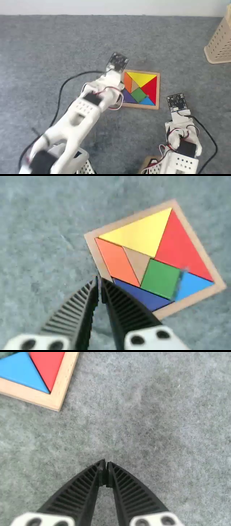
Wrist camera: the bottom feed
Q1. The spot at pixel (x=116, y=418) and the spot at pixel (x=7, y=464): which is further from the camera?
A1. The spot at pixel (x=116, y=418).

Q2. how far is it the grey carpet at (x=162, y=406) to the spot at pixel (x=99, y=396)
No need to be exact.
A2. About 6 cm.

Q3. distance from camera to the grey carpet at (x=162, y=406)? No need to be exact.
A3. About 16 cm.

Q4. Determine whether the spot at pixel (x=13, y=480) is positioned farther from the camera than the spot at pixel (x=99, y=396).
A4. No.

